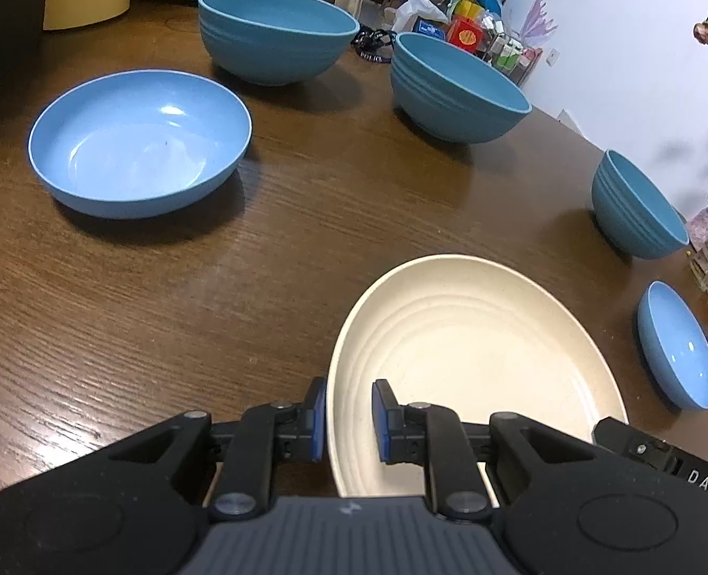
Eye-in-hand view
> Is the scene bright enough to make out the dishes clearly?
Yes, the scene is well lit and the dishes are easy to see.
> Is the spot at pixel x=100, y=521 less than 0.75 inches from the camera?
No.
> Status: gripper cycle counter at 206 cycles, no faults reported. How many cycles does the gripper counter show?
The gripper counter shows 206 cycles.
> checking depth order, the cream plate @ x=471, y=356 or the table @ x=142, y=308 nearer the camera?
table
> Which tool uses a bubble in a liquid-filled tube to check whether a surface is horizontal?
A spirit level
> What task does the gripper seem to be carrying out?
Gripping or moving a plate
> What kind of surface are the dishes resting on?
They are on a brown table with a wood-grain look.
